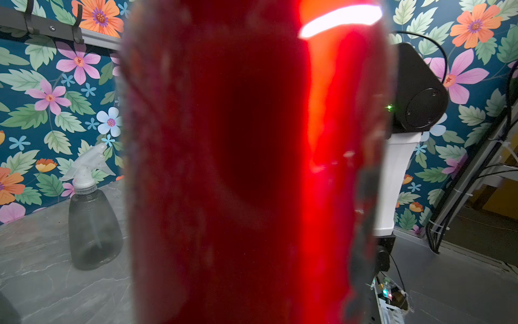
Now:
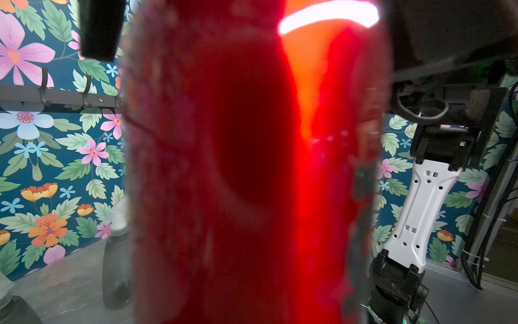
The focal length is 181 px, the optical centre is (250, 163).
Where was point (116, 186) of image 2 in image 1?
[83, 141]
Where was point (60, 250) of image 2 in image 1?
[19, 209]
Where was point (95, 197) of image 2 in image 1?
[57, 151]
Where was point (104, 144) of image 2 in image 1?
[63, 89]
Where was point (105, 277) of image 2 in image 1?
[73, 238]
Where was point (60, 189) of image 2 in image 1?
[8, 138]
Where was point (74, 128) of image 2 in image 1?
[18, 62]
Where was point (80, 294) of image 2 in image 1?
[45, 254]
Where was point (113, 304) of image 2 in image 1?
[84, 265]
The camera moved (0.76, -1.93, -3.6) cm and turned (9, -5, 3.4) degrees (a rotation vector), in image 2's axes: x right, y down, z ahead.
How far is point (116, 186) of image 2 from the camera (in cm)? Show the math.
In image 1: (83, 141)
Lens distortion: small
Without the rotation = (83, 141) rotated by (-9, 5, -3.4) degrees = (110, 179)
Shift in y = 179 - 186 = -7 px, too small to triangulate
Depth ≈ 59.6 cm
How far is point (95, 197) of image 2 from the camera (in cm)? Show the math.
In image 1: (57, 151)
Lens distortion: small
Without the rotation = (57, 151) rotated by (-9, 5, -3.4) degrees = (87, 189)
Shift in x = 87 - 95 = -8 px, too small to triangulate
Depth ≈ 55.1 cm
